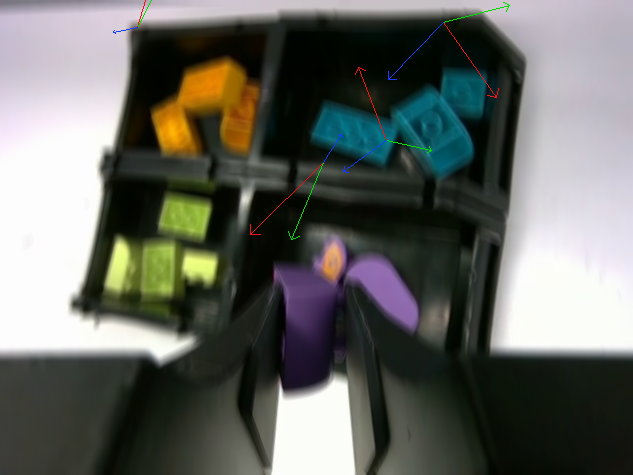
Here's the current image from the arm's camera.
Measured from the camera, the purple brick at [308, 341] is 12.1 centimetres away.
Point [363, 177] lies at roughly 24.8 centimetres from the camera.
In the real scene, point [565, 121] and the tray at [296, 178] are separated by 21.3 centimetres, point to point.
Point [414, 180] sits 24.0 centimetres from the camera.
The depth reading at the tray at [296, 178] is 26.0 centimetres.
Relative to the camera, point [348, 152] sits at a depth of 31.4 centimetres.
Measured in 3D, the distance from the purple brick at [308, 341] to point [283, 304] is 1.5 centimetres.
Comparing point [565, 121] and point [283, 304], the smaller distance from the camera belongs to point [283, 304].
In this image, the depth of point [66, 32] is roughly 46.1 centimetres.
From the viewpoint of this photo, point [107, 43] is 44.1 centimetres away.
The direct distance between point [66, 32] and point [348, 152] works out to 39.6 centimetres.
